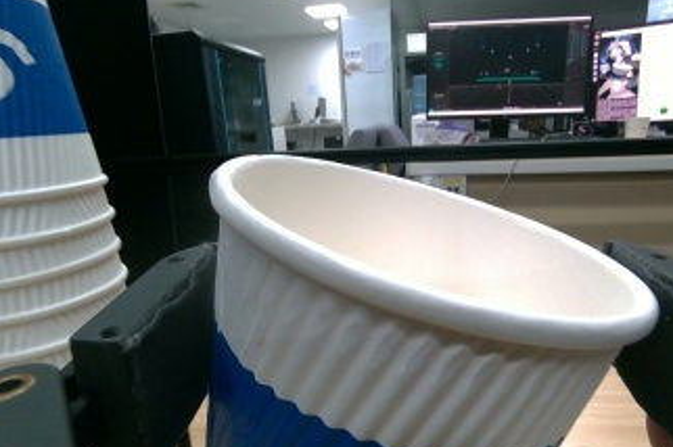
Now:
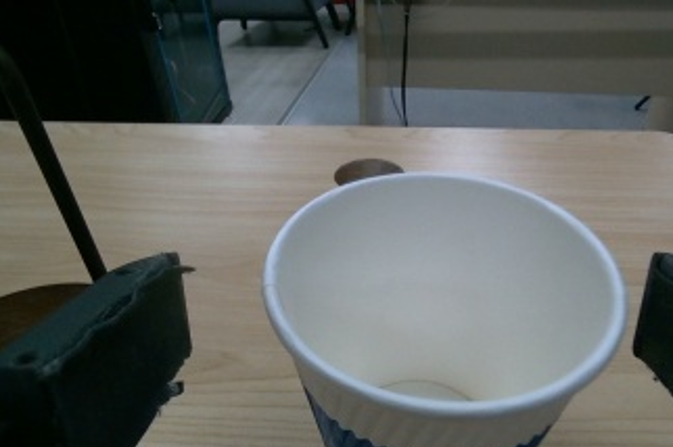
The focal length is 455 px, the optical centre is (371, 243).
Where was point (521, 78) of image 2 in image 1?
hidden
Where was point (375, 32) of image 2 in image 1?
hidden
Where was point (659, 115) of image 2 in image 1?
out of view
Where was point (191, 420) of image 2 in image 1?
out of view
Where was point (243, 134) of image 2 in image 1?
hidden
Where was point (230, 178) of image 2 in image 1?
hidden
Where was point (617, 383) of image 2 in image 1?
out of view
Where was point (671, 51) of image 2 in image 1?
out of view
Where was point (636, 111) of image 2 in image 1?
hidden
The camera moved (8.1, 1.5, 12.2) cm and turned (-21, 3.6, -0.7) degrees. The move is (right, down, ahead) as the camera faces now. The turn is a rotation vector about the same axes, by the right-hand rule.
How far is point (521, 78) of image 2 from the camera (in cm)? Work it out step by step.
In image 1: hidden, so can't triangulate
Depth ~ 136.6 cm
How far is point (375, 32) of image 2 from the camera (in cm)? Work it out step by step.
In image 1: hidden, so can't triangulate
Depth ~ 133.1 cm
